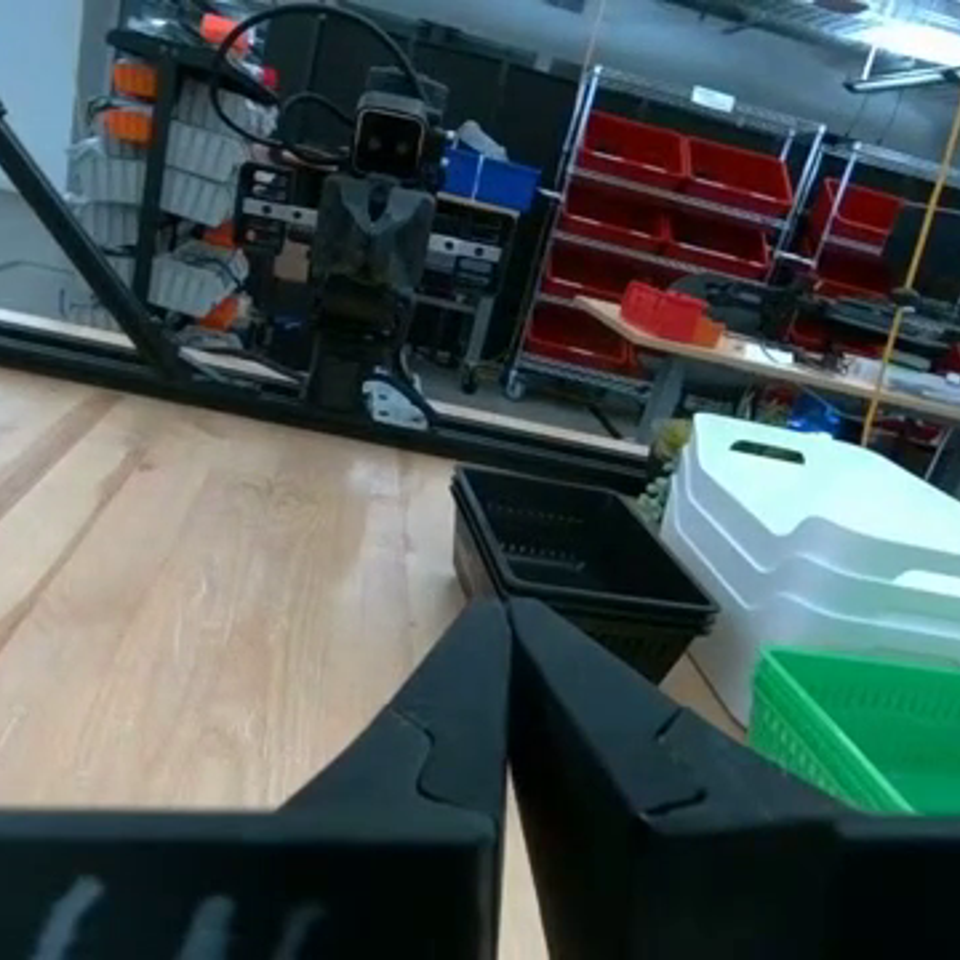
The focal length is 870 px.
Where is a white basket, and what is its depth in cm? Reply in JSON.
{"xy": [825, 508], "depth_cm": 42.1}
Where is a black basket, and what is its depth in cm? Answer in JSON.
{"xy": [558, 545], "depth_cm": 54.6}
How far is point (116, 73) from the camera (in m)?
2.356
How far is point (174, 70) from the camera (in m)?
2.307
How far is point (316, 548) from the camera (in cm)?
52.2
